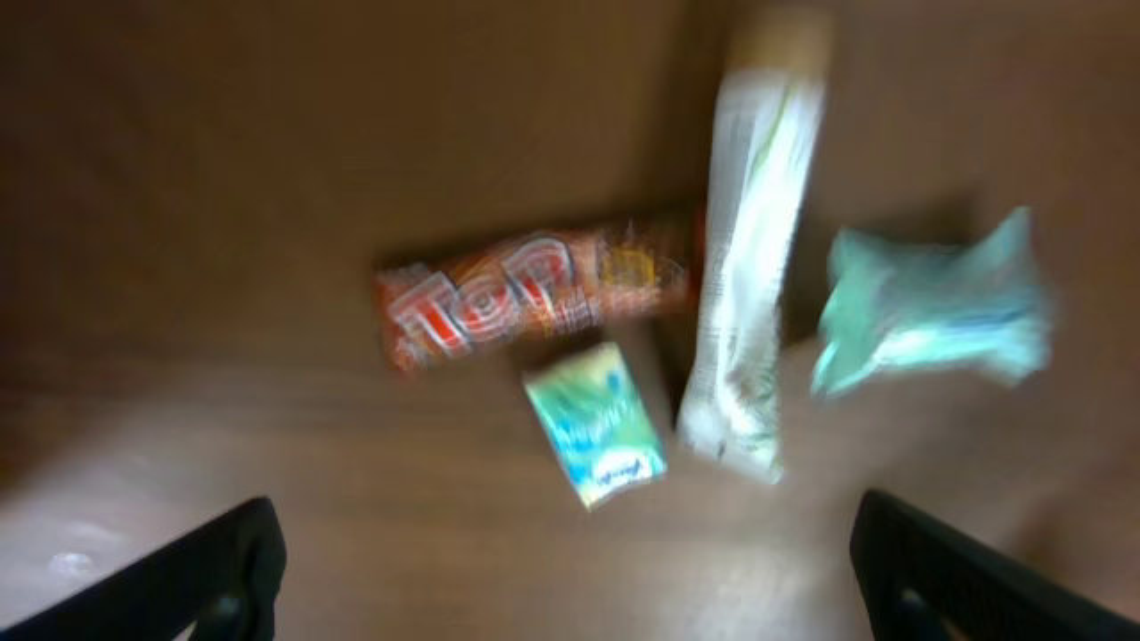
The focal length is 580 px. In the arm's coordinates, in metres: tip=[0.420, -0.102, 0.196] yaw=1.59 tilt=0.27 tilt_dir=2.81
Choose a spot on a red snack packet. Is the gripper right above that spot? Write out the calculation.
Red snack packet: at (556, 282)
Going straight down, the gripper lands at: (532, 311)
Gap right in the picture ≈ 0.011 m
Gap up in the picture ≈ 0.015 m
Picture right, in the arm's axes = (cos(yaw), sin(yaw)) = (cos(1.59), sin(1.59)) = (-0.019, 1.000)
Picture up, in the arm's axes = (-sin(yaw), cos(yaw)) = (-1.000, -0.019)
Move = gap right * picture right + gap up * picture up = 0.011 * (-0.019, 1.000) + 0.015 * (-1.000, -0.019) = (-0.015, 0.011) m
Target = tip + move = (0.420, -0.102) + (-0.015, 0.011) = (0.405, -0.091) m
Distance to move = sqrt((-0.015)^2 + 0.011^2) = 0.019 m
Lined up (within 0.02 m)? 0.019 < 0.02, so yes
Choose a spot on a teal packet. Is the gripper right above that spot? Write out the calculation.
Teal packet: at (583, 394)
Going straight down, the gripper lands at: (532, 311)
Gap right in the picture ≈ 0.025 m
Gap up in the picture ≈ -0.042 m
Picture right, in the arm's axes = (cos(yaw), sin(yaw)) = (cos(1.59), sin(1.59)) = (-0.019, 1.000)
Picture up, in the arm's axes = (-sin(yaw), cos(yaw)) = (-1.000, -0.019)
Move = gap right * picture right + gap up * picture up = 0.025 * (-0.019, 1.000) + (-0.042) * (-1.000, -0.019) = (0.042, 0.026) m
Target = tip + move = (0.420, -0.102) + (0.042, 0.026) = (0.462, -0.076) m
Distance to move = sqrt(0.042^2 + 0.026^2) = 0.049 m
Lined up (within 0.02 m)? 0.049 >= 0.02, so no
